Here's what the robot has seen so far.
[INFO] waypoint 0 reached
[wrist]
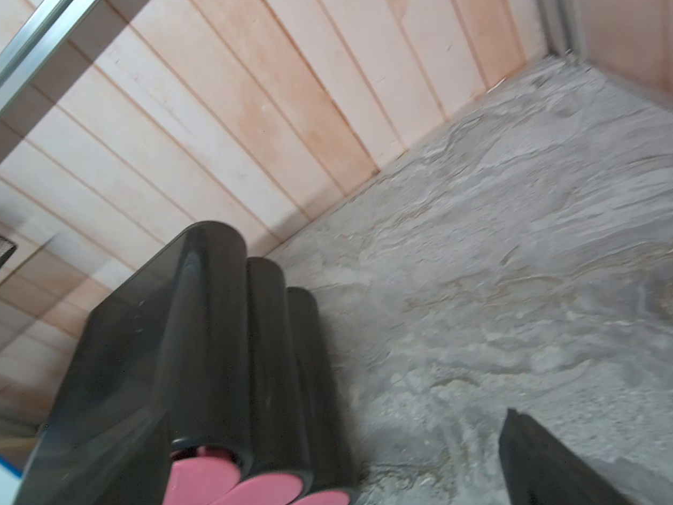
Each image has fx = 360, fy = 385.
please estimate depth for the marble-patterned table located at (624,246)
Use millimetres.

291

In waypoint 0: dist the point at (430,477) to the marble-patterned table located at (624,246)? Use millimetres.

234

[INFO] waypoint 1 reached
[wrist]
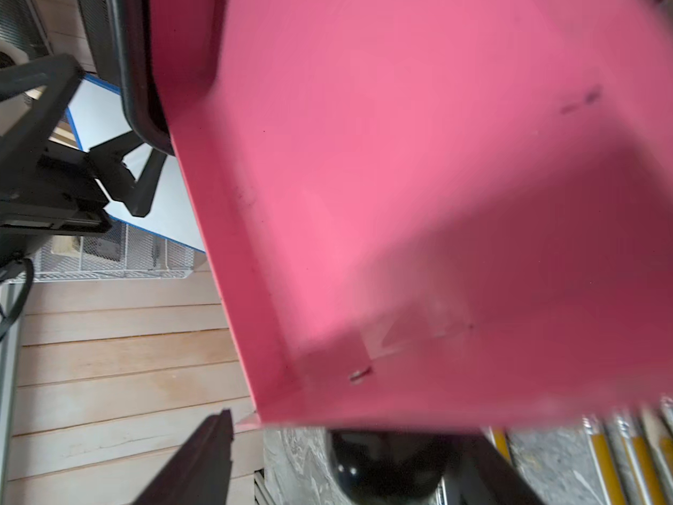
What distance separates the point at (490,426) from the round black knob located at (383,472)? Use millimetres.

30

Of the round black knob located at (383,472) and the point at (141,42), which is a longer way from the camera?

point at (141,42)

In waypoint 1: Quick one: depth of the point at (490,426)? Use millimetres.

66

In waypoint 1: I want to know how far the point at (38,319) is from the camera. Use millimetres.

665

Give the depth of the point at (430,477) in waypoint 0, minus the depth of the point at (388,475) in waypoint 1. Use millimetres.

206

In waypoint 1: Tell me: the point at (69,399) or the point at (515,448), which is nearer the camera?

point at (515,448)

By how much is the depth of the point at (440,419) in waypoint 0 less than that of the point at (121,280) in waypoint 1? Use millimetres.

416

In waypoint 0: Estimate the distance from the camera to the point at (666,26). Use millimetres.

326

